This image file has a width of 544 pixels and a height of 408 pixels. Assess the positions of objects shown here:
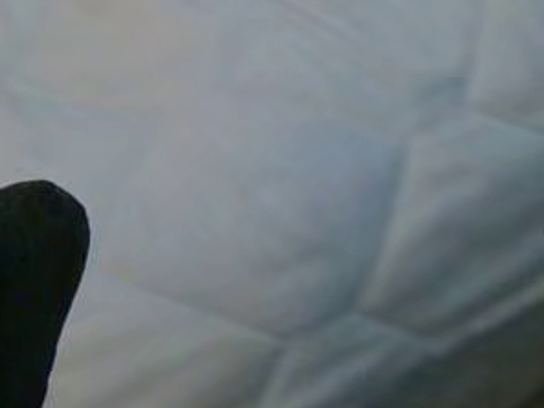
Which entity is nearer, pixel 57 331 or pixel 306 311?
pixel 57 331

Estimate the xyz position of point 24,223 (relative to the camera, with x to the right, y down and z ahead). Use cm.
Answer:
(-2.8, 0.2, 8.6)

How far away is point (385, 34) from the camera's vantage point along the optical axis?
14.46 inches

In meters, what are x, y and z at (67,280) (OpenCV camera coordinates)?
(-0.026, 0.010, 0.096)

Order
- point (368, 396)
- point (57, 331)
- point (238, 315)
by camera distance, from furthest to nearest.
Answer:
point (368, 396)
point (238, 315)
point (57, 331)

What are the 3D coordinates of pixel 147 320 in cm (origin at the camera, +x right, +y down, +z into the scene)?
(-5.2, 4.9, 31.7)

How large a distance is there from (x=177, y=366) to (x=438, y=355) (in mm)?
135

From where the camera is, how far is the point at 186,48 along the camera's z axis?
0.377 meters

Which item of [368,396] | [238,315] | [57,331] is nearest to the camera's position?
[57,331]

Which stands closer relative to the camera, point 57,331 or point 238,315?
point 57,331

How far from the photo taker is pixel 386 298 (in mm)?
346

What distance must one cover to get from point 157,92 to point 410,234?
138mm

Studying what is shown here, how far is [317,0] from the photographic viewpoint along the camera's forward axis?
38.1cm

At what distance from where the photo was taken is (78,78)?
0.378 m

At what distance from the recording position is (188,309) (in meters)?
0.319

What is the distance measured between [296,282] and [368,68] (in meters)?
0.108

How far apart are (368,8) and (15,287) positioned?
32.4 cm

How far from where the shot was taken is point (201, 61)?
37.0 cm

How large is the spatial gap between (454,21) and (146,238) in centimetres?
18.4

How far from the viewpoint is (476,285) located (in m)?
0.365

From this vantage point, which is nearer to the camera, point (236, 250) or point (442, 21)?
point (236, 250)

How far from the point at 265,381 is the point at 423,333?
0.082 meters

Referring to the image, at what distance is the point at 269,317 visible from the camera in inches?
12.88
